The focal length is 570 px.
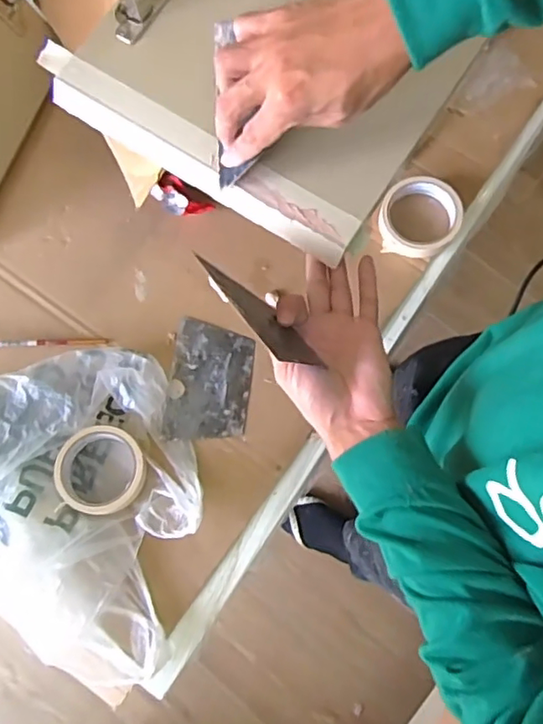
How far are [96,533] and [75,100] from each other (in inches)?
16.99

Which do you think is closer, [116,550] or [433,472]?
[433,472]

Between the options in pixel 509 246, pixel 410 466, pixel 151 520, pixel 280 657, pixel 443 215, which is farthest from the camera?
pixel 509 246

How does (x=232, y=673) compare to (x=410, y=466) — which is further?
(x=232, y=673)

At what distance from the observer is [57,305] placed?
0.700m

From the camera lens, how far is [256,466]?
0.654 m

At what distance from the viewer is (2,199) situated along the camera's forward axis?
28.44 inches

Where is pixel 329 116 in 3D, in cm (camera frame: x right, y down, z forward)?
(4.1, -17.5, 40.6)

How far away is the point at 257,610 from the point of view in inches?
51.25

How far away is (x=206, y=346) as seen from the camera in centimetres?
67.7

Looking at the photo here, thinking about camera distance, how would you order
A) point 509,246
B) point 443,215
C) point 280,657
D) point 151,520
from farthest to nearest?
point 509,246, point 280,657, point 443,215, point 151,520

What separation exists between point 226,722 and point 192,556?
2.896ft

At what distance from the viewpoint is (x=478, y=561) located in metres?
0.388

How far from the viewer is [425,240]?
2.249 feet

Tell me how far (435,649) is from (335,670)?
1047mm

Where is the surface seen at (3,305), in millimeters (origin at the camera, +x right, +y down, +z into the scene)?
(-328, -69, 700)

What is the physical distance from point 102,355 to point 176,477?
0.537 feet

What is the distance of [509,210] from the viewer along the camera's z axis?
150.8 centimetres

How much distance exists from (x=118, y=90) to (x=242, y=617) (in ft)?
3.725

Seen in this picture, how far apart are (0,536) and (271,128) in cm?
48.8

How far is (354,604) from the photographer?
1.348 m

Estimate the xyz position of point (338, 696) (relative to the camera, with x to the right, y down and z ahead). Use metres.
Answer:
(0.149, 0.749, 1.278)

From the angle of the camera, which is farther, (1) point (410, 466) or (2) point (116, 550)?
(2) point (116, 550)
